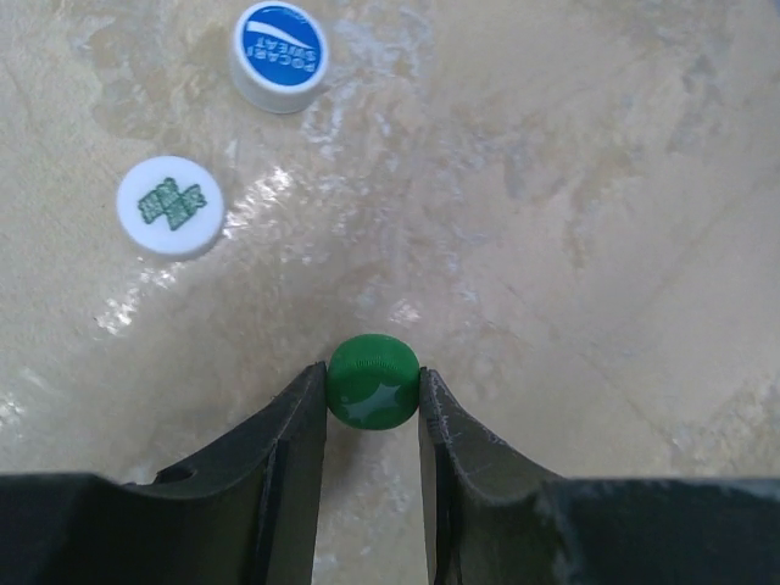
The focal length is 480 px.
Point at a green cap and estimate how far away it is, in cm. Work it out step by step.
Position in the image: (372, 389)
Edge pixels: (372, 334), (372, 429)
Span in pixels = 429 − 334 = 95 px
True span ≈ 2.9 cm
Depth = focal length × true span / span in pixels = 480 × 2.9 / 95 = 14.7 cm
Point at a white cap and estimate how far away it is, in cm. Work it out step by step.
Position in the image: (280, 55)
Edge pixels: (231, 41), (324, 72)
Span in pixels = √((324 − 231)² + (72 − 41)²) = 98 px
True span ≈ 2.8 cm
Depth = focal length × true span / span in pixels = 480 × 2.8 / 98 = 13.7 cm
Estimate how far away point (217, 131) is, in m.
0.15
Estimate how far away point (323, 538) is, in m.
0.16
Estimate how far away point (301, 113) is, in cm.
16.2
